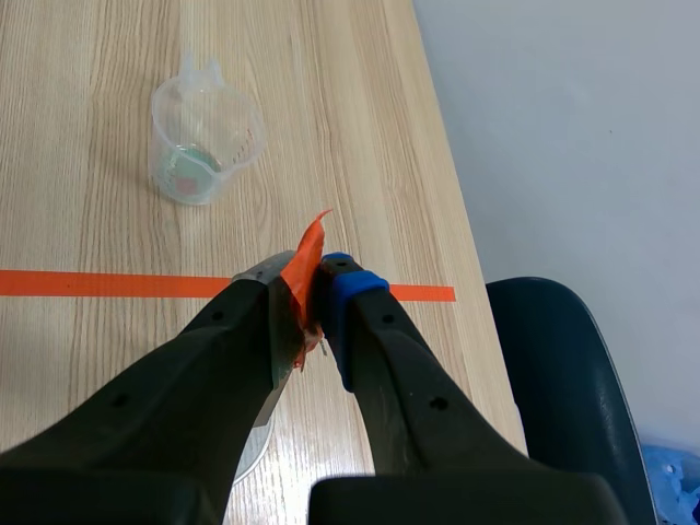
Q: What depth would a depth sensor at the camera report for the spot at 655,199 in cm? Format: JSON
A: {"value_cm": 93.8}
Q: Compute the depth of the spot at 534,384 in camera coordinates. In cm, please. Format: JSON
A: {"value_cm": 57.8}
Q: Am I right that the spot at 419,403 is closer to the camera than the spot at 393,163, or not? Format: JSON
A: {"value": true}
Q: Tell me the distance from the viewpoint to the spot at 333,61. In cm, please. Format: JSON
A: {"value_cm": 59.6}
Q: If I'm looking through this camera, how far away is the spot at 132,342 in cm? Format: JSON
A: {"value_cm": 34.7}
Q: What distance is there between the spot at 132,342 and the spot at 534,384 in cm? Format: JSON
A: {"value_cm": 49.3}
